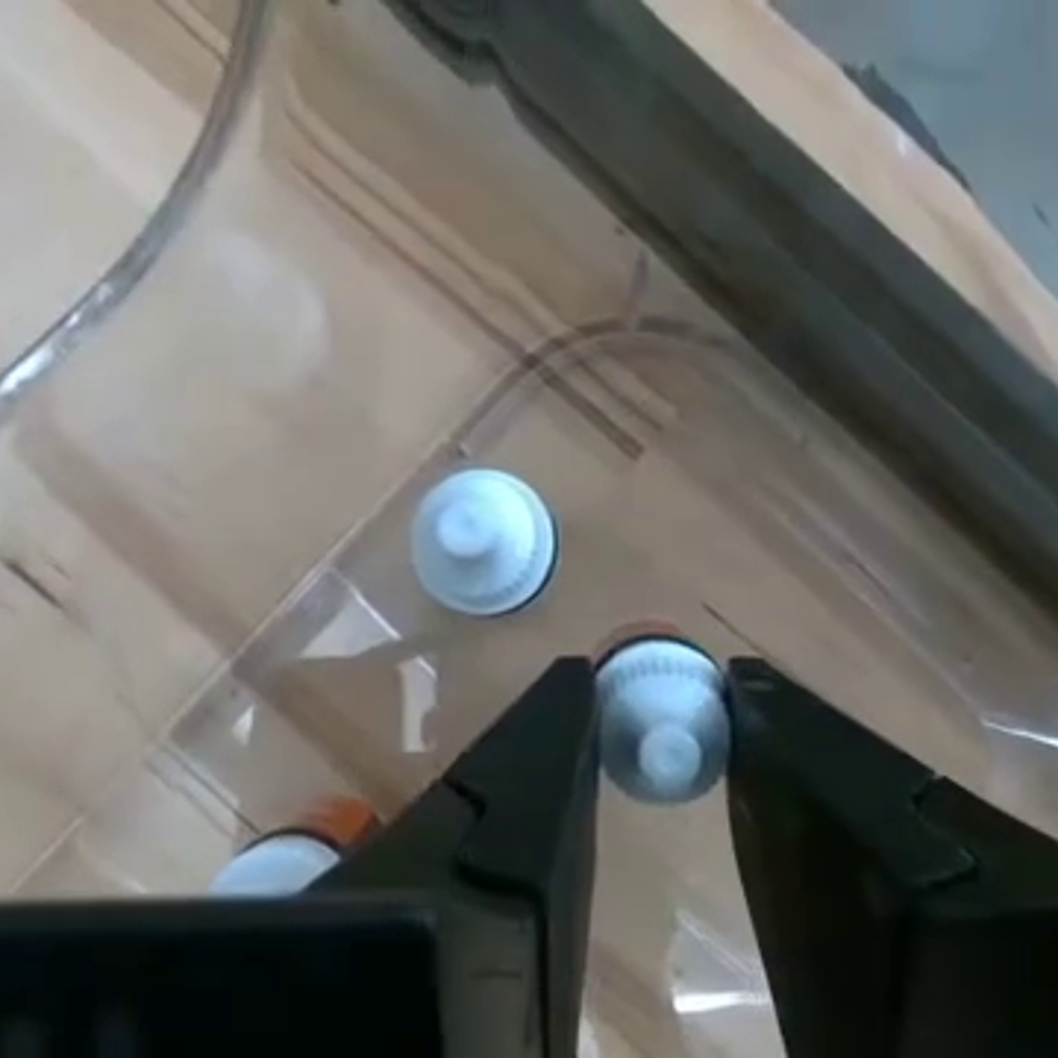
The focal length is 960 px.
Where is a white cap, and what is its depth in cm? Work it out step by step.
Position in the image: (486, 524)
Edges: (483, 471), (483, 615)
Size in the image = 615 - 471 = 144 px
True size ≈ 1.7 cm
Depth = focal length × true size / size in the image = 960 × 1.7 / 144 = 11.3 cm
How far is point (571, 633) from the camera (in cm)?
15.0
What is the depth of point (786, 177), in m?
0.134
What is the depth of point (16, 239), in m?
0.151
